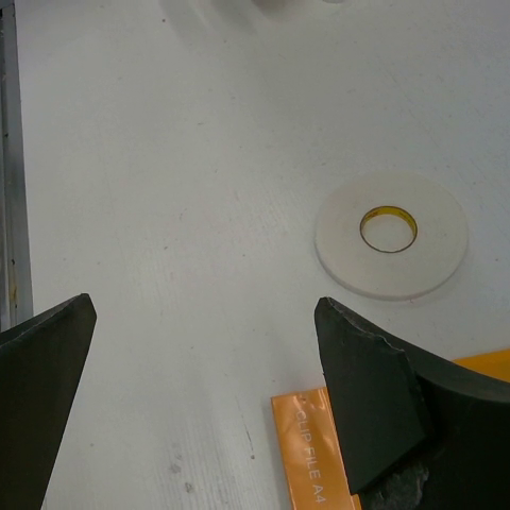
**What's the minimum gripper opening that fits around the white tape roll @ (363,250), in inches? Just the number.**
4

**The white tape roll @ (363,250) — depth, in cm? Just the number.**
32

